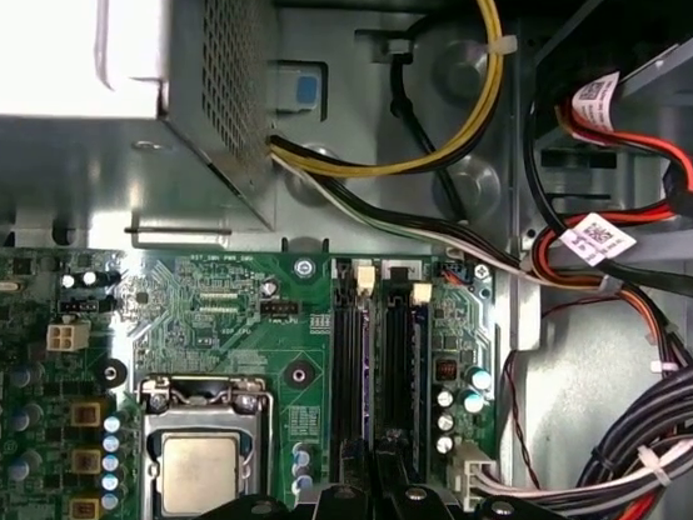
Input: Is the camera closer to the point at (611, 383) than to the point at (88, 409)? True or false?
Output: false
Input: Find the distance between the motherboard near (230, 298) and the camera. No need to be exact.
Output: 200 millimeters
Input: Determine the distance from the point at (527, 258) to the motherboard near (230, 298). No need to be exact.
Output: 118 millimeters
